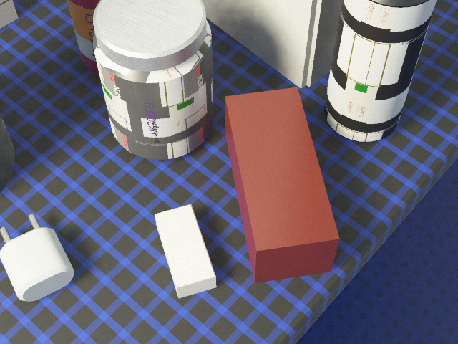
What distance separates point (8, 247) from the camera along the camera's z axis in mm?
436

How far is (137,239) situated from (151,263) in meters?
0.019

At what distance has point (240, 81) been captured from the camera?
0.538 m

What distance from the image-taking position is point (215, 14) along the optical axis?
561mm

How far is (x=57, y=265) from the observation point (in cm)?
43.0

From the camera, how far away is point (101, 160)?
1.639 ft

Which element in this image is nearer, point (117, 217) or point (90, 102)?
point (117, 217)

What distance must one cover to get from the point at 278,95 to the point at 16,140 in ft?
0.611

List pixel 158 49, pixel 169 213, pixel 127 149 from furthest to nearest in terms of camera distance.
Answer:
1. pixel 127 149
2. pixel 169 213
3. pixel 158 49

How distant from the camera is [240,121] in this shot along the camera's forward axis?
46.4 centimetres

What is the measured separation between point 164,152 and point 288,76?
116 mm

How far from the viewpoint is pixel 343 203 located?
1.574ft

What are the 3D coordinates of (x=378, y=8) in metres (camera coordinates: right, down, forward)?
(0.083, -0.090, 0.402)

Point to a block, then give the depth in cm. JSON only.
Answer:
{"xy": [185, 251], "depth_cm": 44.2}

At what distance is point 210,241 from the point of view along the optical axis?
0.464 meters

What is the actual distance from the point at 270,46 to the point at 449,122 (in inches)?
5.46

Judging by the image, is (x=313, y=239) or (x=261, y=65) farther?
(x=261, y=65)

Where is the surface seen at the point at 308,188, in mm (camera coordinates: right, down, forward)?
(48, 10, 436)
